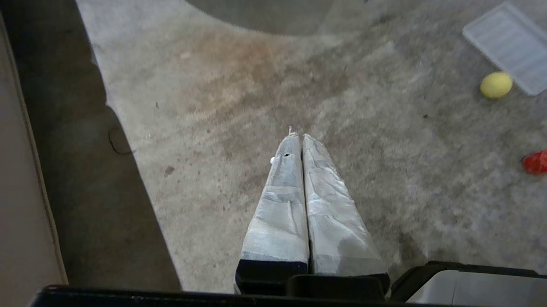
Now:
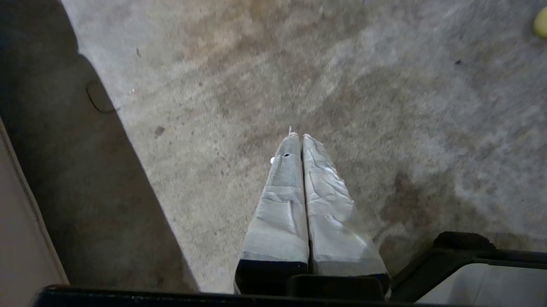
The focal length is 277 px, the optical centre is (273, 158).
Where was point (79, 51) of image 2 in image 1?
[107, 103]
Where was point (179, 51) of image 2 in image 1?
[192, 105]
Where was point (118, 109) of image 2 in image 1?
[134, 151]
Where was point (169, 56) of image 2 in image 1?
[183, 108]
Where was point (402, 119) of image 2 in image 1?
[382, 162]
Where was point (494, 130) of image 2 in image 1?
[462, 172]
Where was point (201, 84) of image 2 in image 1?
[208, 131]
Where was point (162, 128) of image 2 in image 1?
[172, 168]
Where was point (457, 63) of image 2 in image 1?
[424, 117]
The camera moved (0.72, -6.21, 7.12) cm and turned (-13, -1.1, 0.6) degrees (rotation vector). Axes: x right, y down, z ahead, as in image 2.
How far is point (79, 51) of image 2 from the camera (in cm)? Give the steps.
Match in image 1: (107, 103)
Lens distortion: small
With the camera's turn undone = (107, 103) rotated by (13, 1.1, -0.6) degrees = (101, 36)
Parallax in x = 101 - 79 = 22 px
Pixels from centre = 101 - 273 = -172 px
Depth = (focal length · move right - pixels from centre · move ahead) / parallax = (277 · 0.72 - (-172) · 7.12) / 22 = (199.44 - (-1224.64)) / 22 = 1424.08 / 22 = 64.7 cm
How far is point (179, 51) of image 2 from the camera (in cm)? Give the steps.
Match in image 1: (192, 105)
Lens distortion: small
With the camera's turn undone = (192, 105) rotated by (13, 1.1, -0.6) degrees = (191, 37)
Parallax in y = 37 - 51 = -14 px
Pixels from centre = 37 - 158 = -121 px
Depth = (focal length · move down - pixels from centre · move ahead) / parallax = (277 · (-6.21) - (-121) · 7.12) / (-14) = (-1720.17 - (-861.52)) / (-14) = -858.65 / (-14) = 61.3 cm
